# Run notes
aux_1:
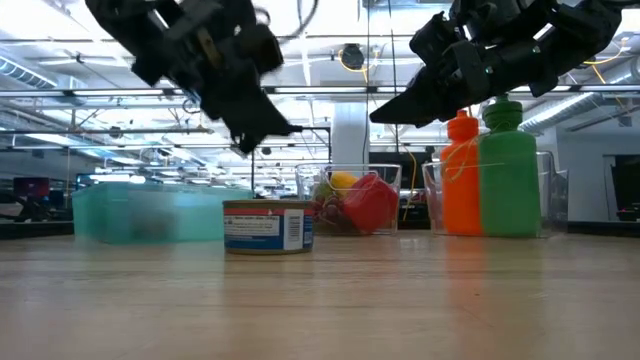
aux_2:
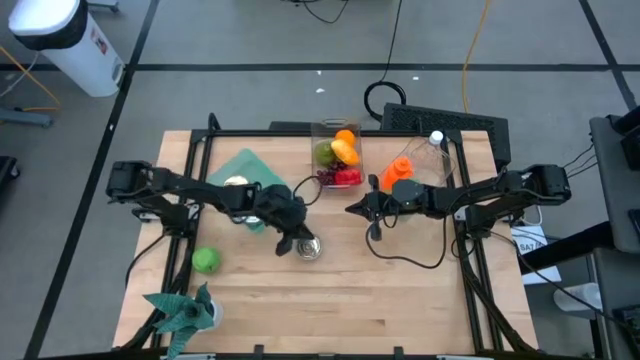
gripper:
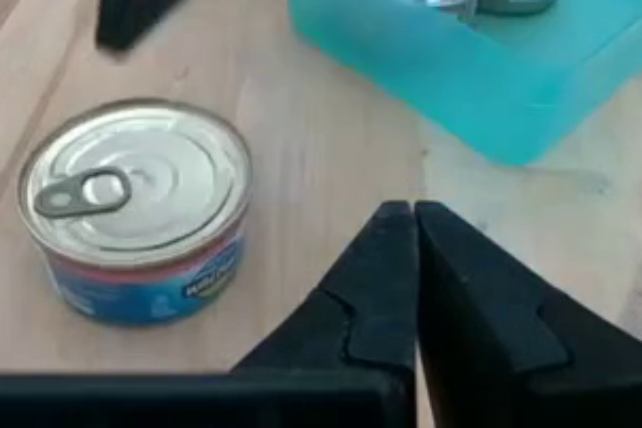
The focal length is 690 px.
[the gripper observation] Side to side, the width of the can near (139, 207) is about 7 cm.
